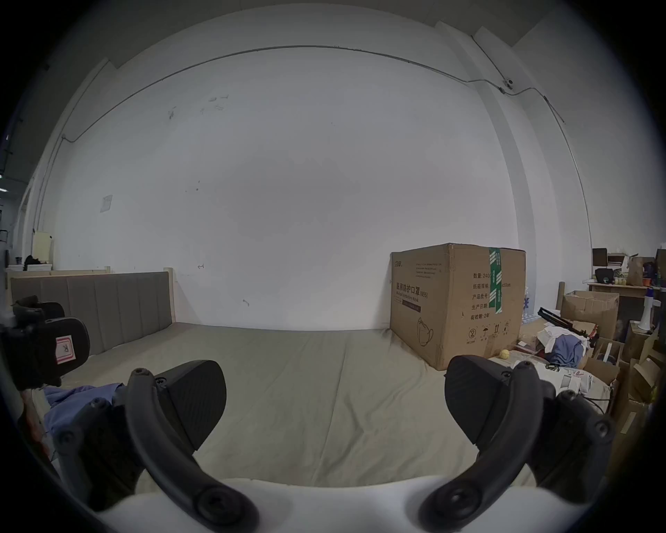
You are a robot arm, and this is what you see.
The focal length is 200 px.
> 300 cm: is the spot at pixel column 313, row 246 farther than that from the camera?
no
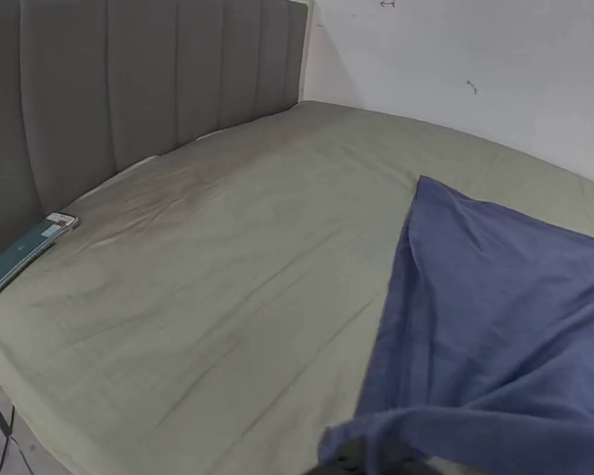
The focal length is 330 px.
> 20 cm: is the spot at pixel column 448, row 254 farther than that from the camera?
yes
